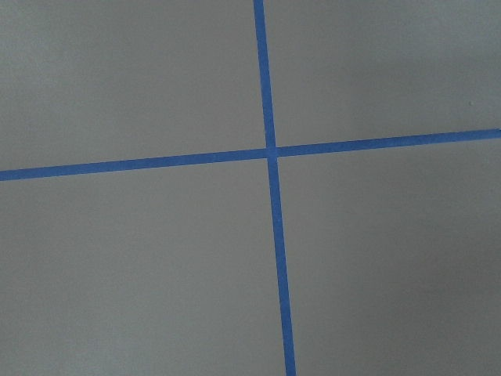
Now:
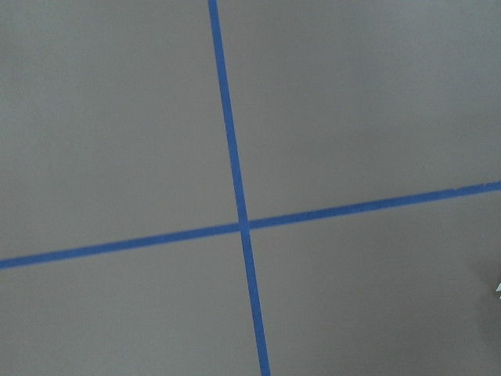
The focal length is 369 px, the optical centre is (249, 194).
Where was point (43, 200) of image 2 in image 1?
[51, 109]
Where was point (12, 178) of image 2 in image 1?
[18, 82]
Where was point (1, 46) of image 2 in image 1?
out of view
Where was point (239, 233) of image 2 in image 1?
[265, 159]
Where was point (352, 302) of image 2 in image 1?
[381, 242]
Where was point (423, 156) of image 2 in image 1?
[471, 90]
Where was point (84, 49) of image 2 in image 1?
out of view
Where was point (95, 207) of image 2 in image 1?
[109, 121]
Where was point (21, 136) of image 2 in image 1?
[29, 35]
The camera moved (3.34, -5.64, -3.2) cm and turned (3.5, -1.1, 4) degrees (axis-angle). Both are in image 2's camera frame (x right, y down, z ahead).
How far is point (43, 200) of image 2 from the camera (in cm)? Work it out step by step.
In image 1: (51, 109)
Lens distortion: small
Corrected for the turn = (51, 109) rotated by (-3.5, 1.1, -4) degrees = (58, 147)
Shift in y = 147 - 200 = -53 px
Pixels from centre = 147 - 194 = -47 px
Depth = (focal length * move down - pixels from centre * move ahead) / shift = (369 * (-5.64) - (-47) * (-3.2)) / (-53) = (-2081.16 - 150.4) / (-53) = -2231.56 / (-53) = 42.1 cm
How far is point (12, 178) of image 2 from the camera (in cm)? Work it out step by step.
In image 1: (18, 82)
Lens distortion: small
Corrected for the turn = (18, 82) rotated by (-3.5, 1.1, -4) degrees = (25, 123)
Shift in y = 123 - 178 = -55 px
Pixels from centre = 123 - 194 = -71 px
Depth = (focal length * move down - pixels from centre * move ahead) / shift = (369 * (-5.64) - (-71) * (-3.2)) / (-55) = (-2081.16 - 227.2) / (-55) = -2308.36 / (-55) = 42.0 cm
